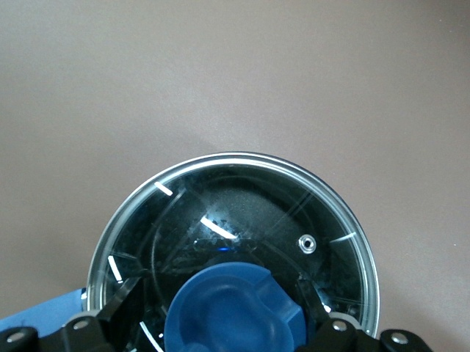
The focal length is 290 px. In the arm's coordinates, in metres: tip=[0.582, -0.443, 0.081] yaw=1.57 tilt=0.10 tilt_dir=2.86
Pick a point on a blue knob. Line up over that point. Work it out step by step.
Blue knob: at (233, 312)
Where the gripper would land: (219, 286)
Gap right in the picture ≈ 0.008 m
Gap up in the picture ≈ 0.003 m
Picture right, in the arm's axes = (cos(yaw), sin(yaw)) = (cos(1.57), sin(1.57)) = (0.001, 1.000)
Picture up, in the arm's axes = (-sin(yaw), cos(yaw)) = (-1.000, 0.001)
Move = gap right × picture right + gap up × picture up = 0.008 × (0.001, 1.000) + 0.003 × (-1.000, 0.001) = (-0.003, 0.008) m
Goal = tip + move = (0.582, -0.443) + (-0.003, 0.008) = (0.579, -0.435) m
Distance to move = √((-0.003)² + 0.008²) = 0.009 m
Lined up already (within 0.02 m)? 0.009 < 0.02, so yes
